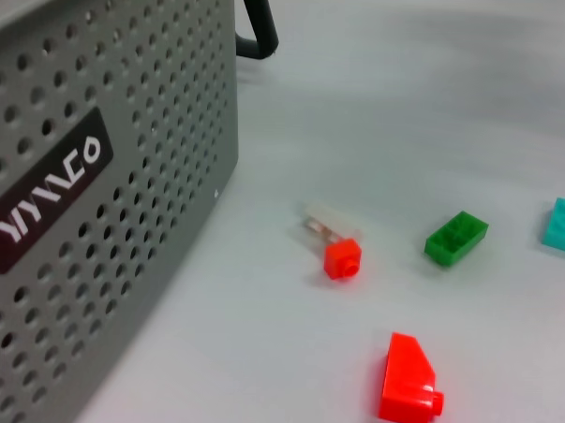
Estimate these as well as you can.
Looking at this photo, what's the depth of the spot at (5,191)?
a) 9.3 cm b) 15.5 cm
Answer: b) 15.5 cm
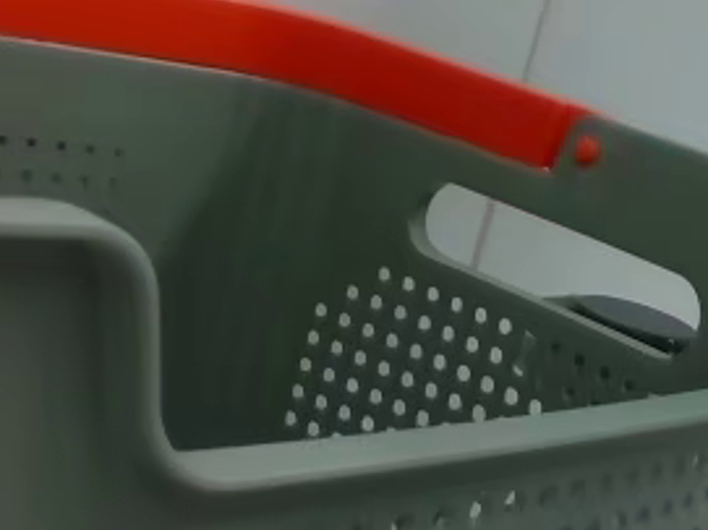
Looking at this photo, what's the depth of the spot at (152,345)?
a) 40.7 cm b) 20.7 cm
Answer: b) 20.7 cm
